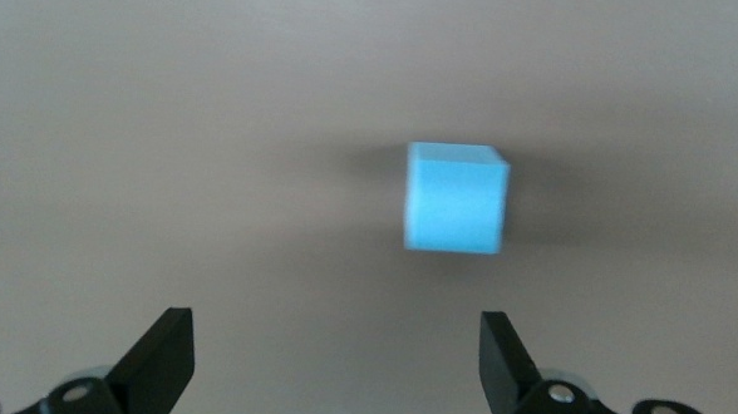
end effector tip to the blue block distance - 15.5 cm
